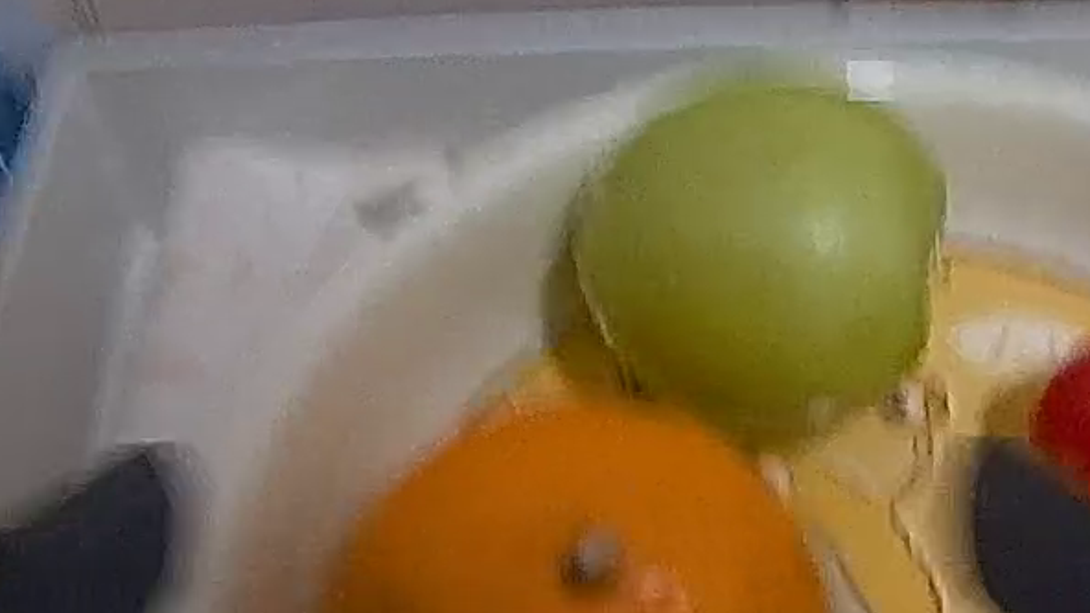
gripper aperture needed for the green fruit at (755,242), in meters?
0.055 meters

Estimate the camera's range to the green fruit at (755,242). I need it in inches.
7.4 inches

